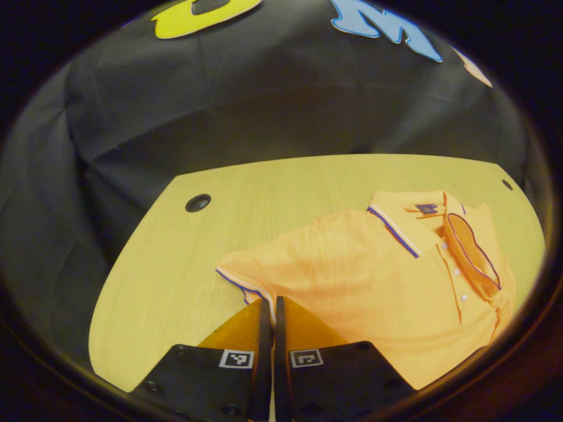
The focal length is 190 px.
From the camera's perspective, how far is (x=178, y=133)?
0.386m

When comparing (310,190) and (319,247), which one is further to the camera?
(310,190)

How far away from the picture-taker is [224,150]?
435 millimetres

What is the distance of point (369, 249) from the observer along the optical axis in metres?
0.215

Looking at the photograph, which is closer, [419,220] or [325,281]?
[325,281]

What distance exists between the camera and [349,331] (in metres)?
0.137

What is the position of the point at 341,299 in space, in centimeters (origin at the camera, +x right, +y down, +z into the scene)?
(6.4, 10.3, 16.8)

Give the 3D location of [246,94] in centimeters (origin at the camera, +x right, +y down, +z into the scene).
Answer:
(-7.4, -29.3, 33.6)

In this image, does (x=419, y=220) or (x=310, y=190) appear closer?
(x=419, y=220)

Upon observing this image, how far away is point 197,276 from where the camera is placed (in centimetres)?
21.8

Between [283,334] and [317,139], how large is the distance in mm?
449

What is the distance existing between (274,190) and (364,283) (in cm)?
25.1

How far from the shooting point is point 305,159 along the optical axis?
450mm

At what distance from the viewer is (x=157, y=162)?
1.430ft

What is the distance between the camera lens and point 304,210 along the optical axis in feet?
0.992

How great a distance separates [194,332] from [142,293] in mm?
119

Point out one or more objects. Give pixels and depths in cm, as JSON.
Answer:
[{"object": "wooden table", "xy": [170, 275], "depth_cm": 22.3}, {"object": "orange polo shirt", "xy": [393, 281], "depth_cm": 17.5}]

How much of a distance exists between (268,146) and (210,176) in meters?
0.168
